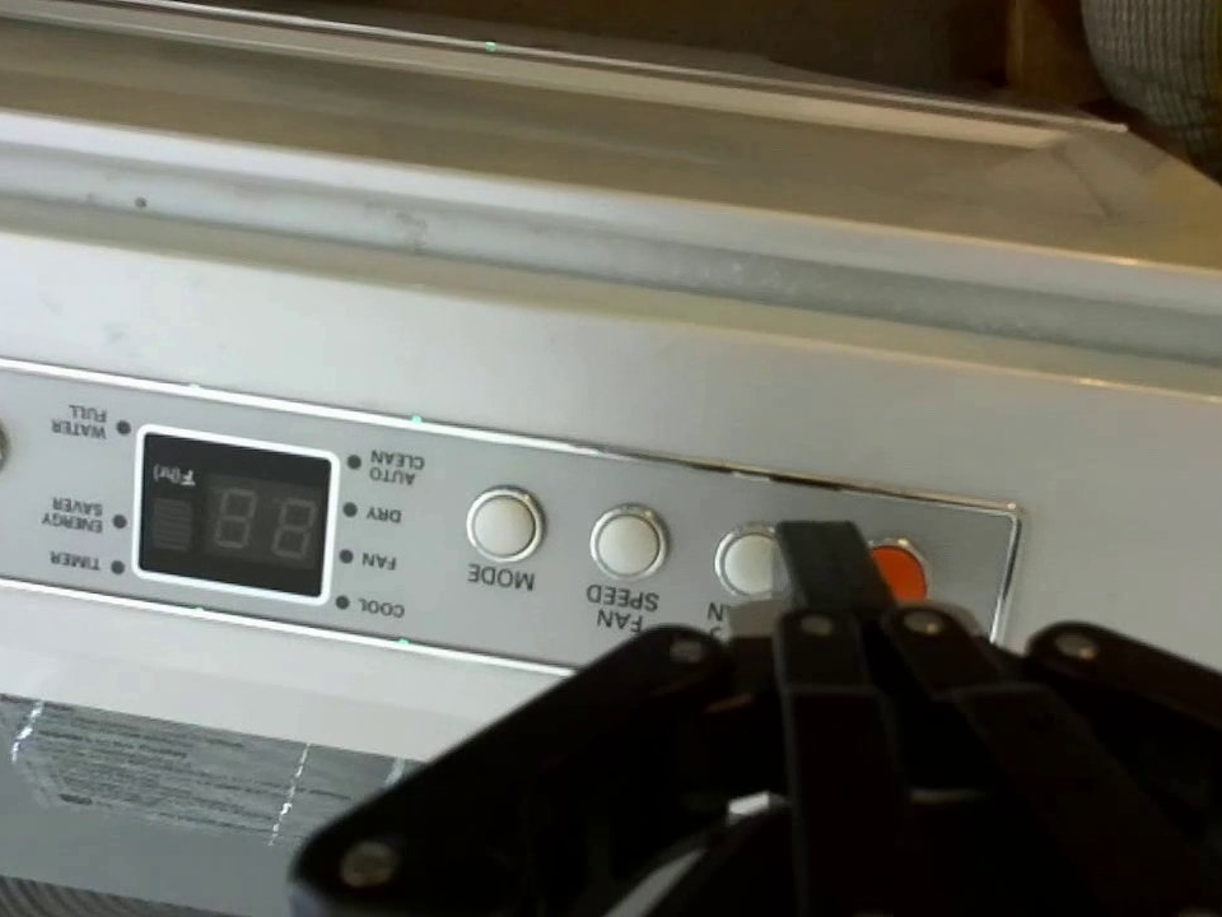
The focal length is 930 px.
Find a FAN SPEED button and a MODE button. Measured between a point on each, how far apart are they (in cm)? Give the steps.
FAN SPEED button: at (630, 543), depth: about 19.0 cm
MODE button: at (505, 526), depth: about 19.1 cm
Offset in the image plane: about 2.6 cm
Depth offset = 19.1 - 19.0 = 0.1 cm
Distance = sqrt(offset in the image plane^2 + depth offset^2) = sqrt(2.6^2 + 0.1^2) = 2.6 cm
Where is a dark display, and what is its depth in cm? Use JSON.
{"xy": [236, 516], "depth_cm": 19.5}
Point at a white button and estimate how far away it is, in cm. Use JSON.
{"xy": [745, 562], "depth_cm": 19.0}
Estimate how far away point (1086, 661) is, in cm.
11.7
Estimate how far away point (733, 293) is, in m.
0.20
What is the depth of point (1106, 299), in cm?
18.9
